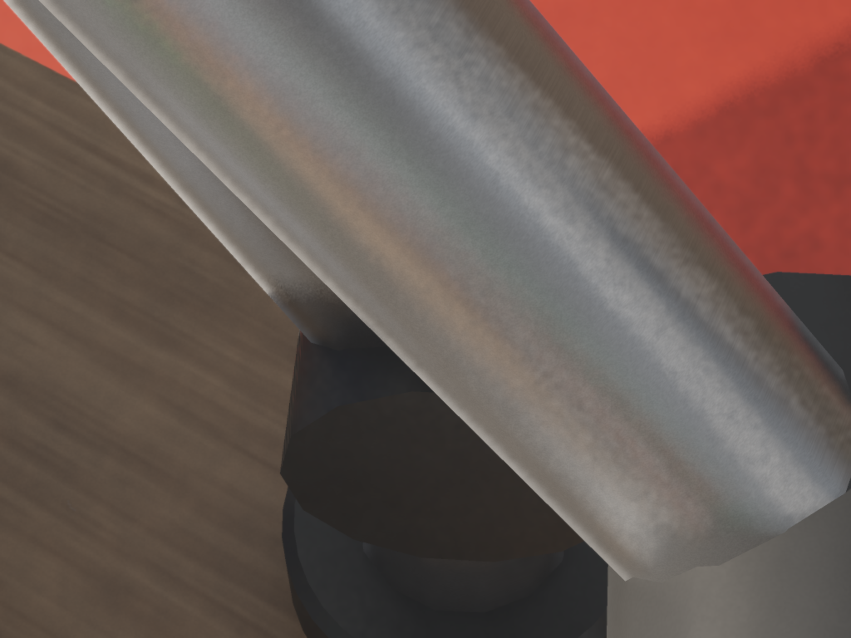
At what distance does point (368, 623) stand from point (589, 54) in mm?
1203

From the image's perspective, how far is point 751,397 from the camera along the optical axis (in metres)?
0.350

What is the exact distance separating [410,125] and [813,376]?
10.7 cm

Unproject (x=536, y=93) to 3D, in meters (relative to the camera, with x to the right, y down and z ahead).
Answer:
(0.020, -0.040, 0.321)

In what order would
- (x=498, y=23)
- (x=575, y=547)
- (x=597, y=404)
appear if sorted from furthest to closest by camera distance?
(x=575, y=547) > (x=597, y=404) > (x=498, y=23)

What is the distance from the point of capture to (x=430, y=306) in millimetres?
330

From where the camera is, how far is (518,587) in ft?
1.719

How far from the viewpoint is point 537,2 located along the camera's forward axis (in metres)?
1.707

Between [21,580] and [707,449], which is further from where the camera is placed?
[21,580]

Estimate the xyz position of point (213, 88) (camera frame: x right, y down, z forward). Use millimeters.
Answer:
(-36, -39, 306)

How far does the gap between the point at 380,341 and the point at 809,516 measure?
10.5 cm

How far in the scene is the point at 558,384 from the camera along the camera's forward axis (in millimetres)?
338

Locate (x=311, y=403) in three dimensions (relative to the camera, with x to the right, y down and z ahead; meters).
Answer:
(-0.027, 0.020, 0.419)

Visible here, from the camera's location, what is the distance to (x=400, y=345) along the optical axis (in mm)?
347

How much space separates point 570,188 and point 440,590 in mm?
220

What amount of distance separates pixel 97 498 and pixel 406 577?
0.125m

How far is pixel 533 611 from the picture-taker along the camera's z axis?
1.736 feet

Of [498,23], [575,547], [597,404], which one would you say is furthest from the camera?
[575,547]

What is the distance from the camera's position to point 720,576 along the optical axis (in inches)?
14.21

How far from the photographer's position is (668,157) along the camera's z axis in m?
1.602

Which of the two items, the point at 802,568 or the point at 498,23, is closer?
the point at 498,23

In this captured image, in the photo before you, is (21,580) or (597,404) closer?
(597,404)

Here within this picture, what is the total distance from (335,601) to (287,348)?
0.119 m
